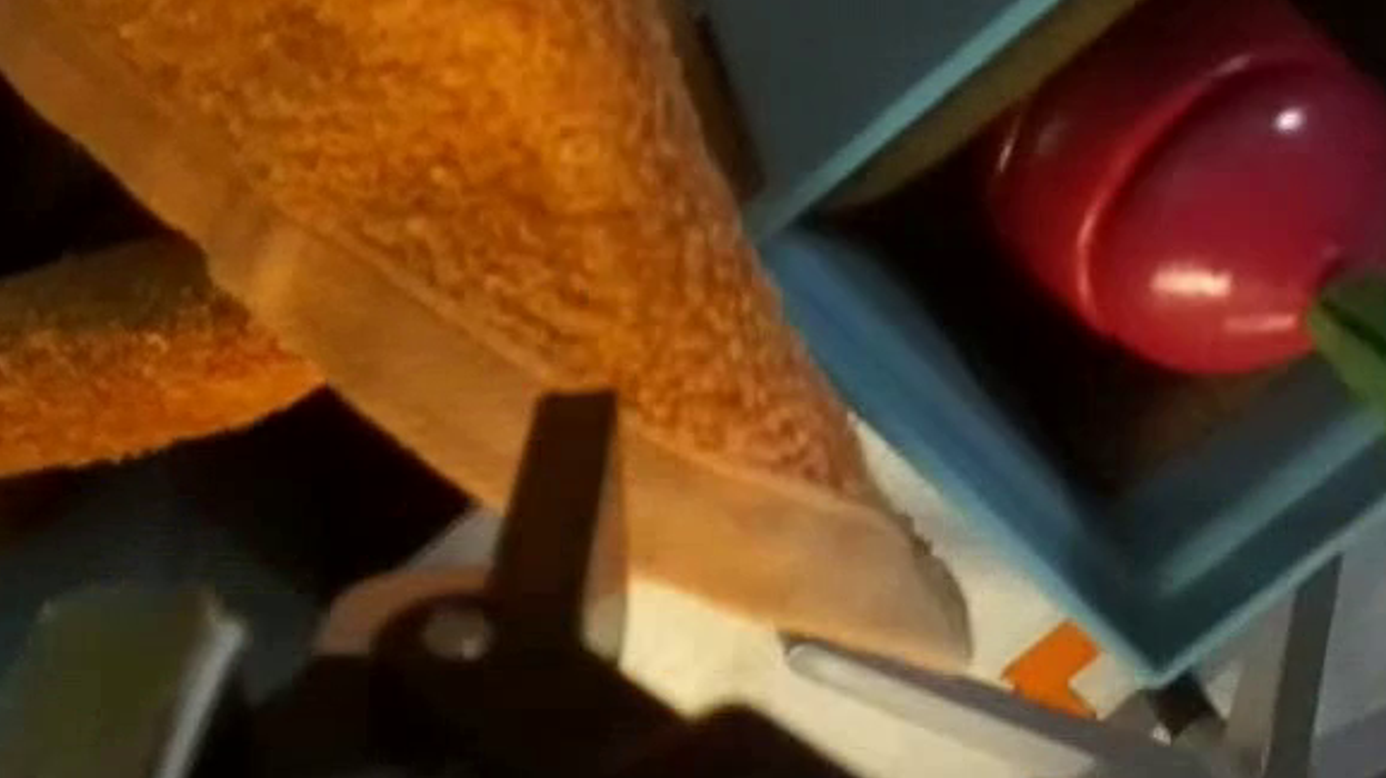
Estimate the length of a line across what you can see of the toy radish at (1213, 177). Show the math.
Physical size ≈ 4.7 cm
Opposite edges: (1074, 317), (1341, 50)
Size in the image = √((1341 − 1074)² + (317 − 50)²) = 378 px
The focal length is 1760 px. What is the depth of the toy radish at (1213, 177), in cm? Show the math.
Distance from the camera = focal length × physical size / size in the image = 1760 × 4.7 / 378 = 21.9 cm
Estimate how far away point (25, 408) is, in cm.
26.8
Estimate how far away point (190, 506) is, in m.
0.300
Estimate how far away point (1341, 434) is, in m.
0.240
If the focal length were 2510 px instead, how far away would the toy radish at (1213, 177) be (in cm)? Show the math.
Distance from the camera = focal length × physical size / size in the image = 2510 × 4.7 / 378 = 31.2 cm
